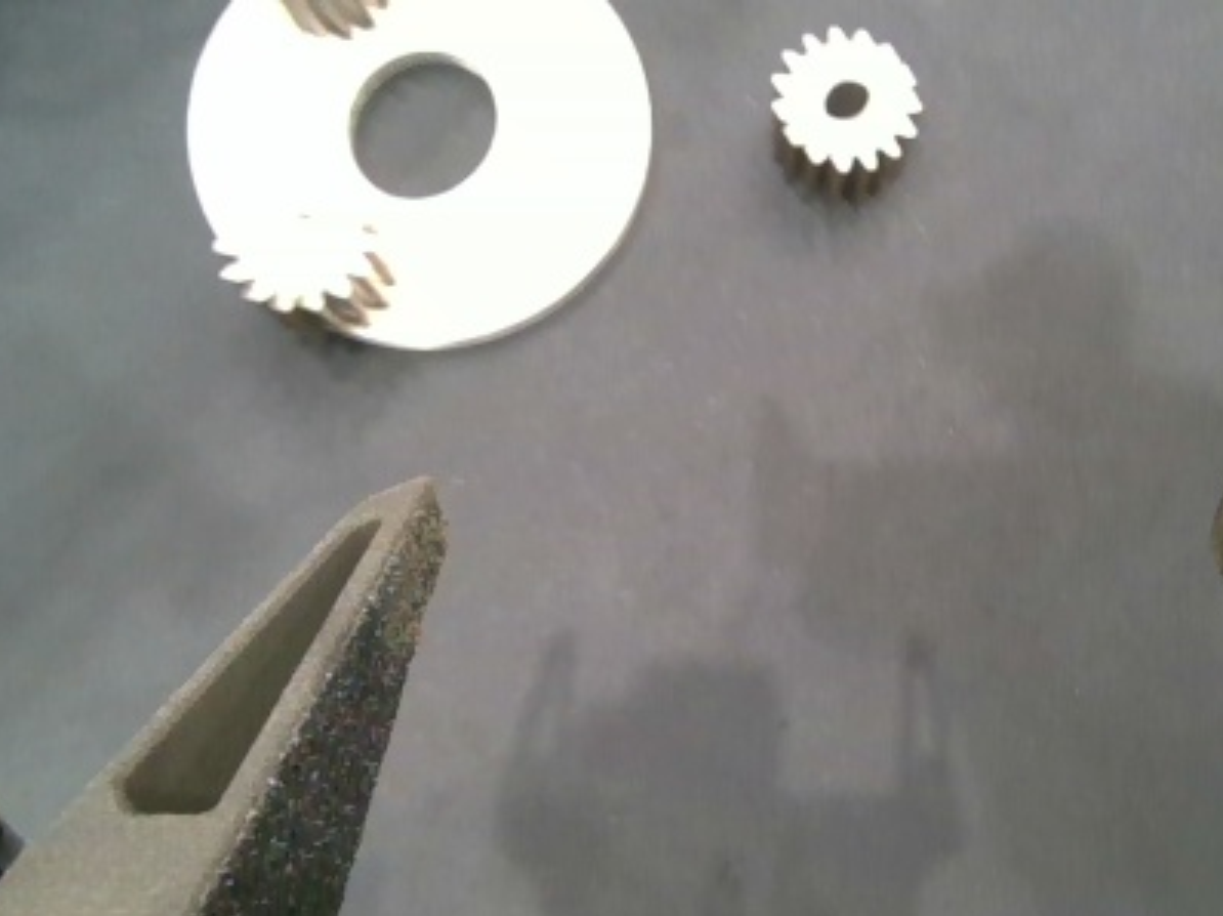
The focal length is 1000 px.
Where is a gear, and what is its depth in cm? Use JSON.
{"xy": [849, 102], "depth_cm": 29.8}
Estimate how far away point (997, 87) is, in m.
0.316
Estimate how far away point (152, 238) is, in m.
0.309
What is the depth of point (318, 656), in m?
0.092
